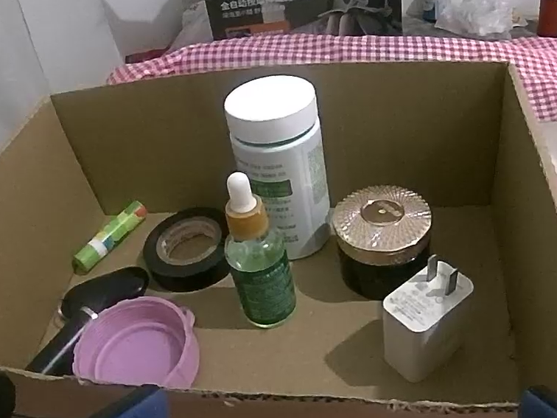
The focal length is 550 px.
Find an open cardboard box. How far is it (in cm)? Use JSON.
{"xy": [548, 225], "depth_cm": 21.6}
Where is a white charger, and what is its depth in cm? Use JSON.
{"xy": [426, 321], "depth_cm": 24.9}
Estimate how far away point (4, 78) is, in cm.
118.8
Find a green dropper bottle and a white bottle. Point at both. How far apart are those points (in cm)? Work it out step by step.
Green dropper bottle: at (258, 273), depth ≈ 27.4 cm
White bottle: at (279, 166), depth ≈ 28.6 cm
Offset in the image plane ≈ 5.7 cm
Depth offset = 28.6 - 27.4 = 1.2 cm
Distance = sqrt(offset in the image plane^2 + depth offset^2) = sqrt(5.7^2 + 1.2^2) = 5.8 cm
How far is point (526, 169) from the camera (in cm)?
25.3
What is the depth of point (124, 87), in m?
0.314
